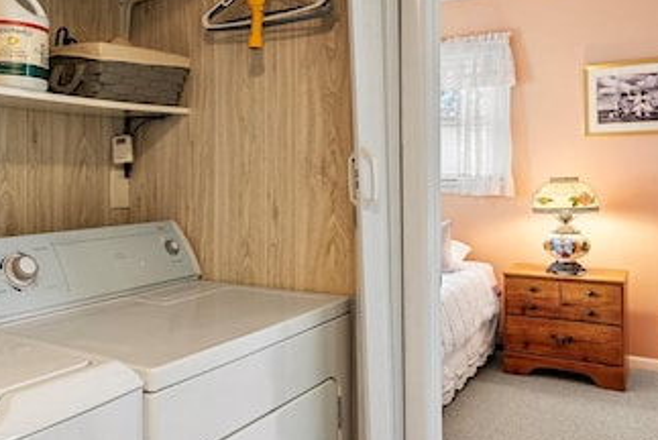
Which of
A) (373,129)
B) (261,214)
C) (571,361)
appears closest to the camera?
(373,129)

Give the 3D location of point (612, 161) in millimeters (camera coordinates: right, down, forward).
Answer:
(1845, -386, 4446)

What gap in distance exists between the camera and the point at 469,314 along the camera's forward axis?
150 inches

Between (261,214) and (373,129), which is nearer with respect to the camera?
(373,129)

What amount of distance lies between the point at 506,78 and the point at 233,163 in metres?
3.27

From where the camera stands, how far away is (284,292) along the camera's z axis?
1.74m

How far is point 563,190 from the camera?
14.0ft

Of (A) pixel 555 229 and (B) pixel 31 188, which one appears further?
(A) pixel 555 229

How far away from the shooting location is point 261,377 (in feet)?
4.23

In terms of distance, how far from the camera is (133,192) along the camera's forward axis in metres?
2.00

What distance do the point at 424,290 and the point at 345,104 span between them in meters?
0.52

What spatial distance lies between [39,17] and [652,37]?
403 cm

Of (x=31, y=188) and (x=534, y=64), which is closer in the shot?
(x=31, y=188)

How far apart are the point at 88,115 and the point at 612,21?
3758mm

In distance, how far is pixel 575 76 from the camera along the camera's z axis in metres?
4.51

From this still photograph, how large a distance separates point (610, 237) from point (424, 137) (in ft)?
10.9

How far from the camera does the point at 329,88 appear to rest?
5.56ft

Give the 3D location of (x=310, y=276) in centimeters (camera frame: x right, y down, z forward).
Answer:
(-6, 15, 175)

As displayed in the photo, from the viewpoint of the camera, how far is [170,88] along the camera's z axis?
1.81 m

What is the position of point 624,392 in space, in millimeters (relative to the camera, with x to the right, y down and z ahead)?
(1704, 1009, 3951)

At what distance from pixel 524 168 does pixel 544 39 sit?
891 millimetres

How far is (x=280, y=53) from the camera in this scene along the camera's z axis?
177 cm

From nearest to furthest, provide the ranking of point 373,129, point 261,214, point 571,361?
point 373,129, point 261,214, point 571,361
